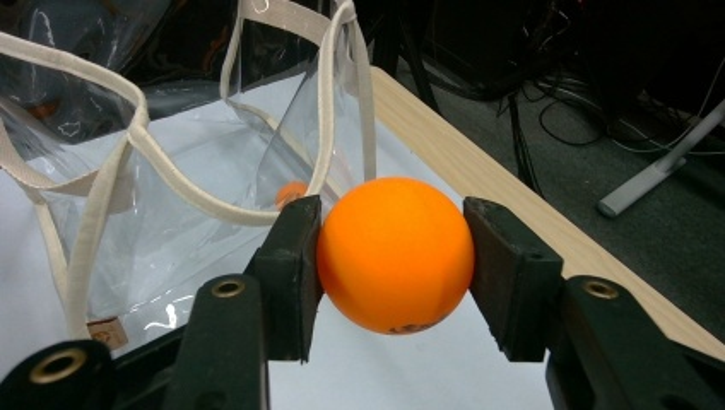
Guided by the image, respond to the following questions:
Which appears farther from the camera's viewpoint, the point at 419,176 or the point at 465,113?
the point at 465,113

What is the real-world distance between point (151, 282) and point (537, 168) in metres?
1.34

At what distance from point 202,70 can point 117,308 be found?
0.770 feet

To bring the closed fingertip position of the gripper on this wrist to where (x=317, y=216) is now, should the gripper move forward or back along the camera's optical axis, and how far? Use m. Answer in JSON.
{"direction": "back", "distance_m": 0.018}

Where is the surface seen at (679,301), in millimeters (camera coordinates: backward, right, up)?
(-1061, 914, -280)

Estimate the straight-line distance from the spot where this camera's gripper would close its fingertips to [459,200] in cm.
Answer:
30.2

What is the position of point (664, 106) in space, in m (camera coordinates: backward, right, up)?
(-1.539, 1.263, 0.408)

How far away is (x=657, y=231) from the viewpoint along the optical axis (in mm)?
1209

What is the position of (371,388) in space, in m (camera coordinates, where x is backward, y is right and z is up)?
(-0.276, 0.007, -0.138)

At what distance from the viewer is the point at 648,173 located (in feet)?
4.36

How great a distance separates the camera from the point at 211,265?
1.078 ft

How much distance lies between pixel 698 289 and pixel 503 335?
4.636 feet

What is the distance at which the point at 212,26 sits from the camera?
34.4cm

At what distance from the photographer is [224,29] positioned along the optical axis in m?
0.35

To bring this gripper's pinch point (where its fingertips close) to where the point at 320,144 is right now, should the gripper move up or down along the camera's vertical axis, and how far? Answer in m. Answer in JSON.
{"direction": "up", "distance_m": 0.037}

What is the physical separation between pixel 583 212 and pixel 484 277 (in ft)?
4.46

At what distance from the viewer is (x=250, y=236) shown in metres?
0.35

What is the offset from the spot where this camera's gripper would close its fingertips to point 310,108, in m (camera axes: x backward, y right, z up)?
(-0.110, -0.040, 0.064)

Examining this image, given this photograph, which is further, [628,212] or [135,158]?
[628,212]

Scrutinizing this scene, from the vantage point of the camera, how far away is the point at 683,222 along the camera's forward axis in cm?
123.9

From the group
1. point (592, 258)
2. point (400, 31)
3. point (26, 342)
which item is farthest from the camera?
point (400, 31)

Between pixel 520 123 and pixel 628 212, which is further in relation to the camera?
pixel 520 123

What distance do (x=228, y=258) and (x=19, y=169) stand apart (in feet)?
0.53

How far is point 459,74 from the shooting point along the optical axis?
161.9cm

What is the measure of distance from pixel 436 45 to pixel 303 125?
1.55 metres

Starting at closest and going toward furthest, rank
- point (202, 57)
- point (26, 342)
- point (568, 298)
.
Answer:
point (568, 298) < point (26, 342) < point (202, 57)

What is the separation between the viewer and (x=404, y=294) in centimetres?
7.9
